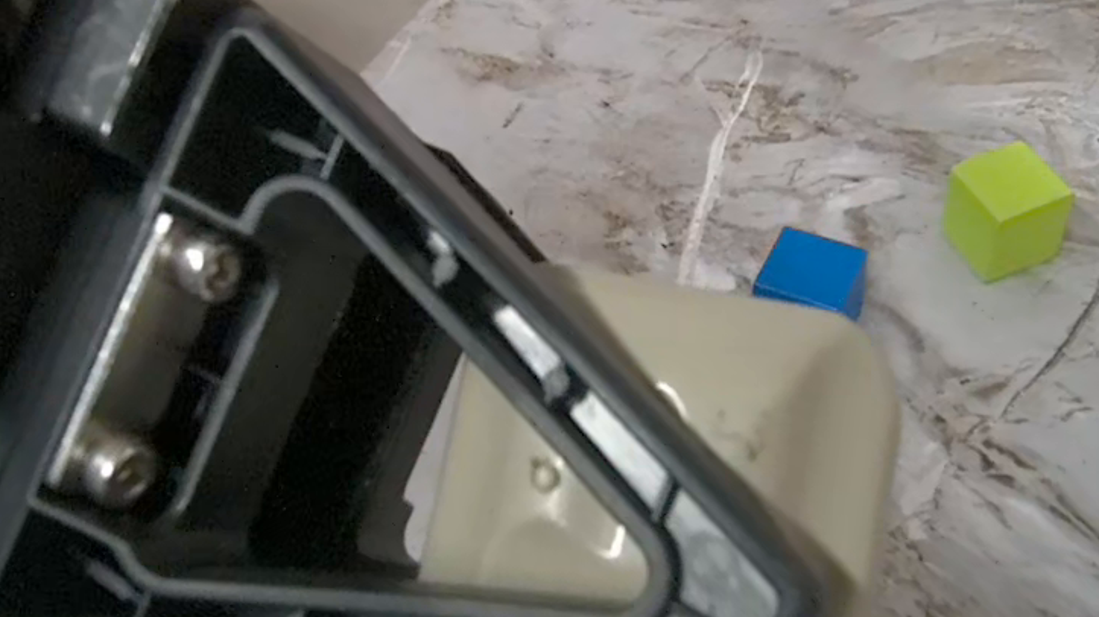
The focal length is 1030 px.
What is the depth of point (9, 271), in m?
0.10
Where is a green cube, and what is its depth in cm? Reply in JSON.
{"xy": [1010, 204], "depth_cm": 35.2}
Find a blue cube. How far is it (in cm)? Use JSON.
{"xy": [817, 268], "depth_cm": 34.6}
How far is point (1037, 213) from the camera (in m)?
0.35
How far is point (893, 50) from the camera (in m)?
0.46
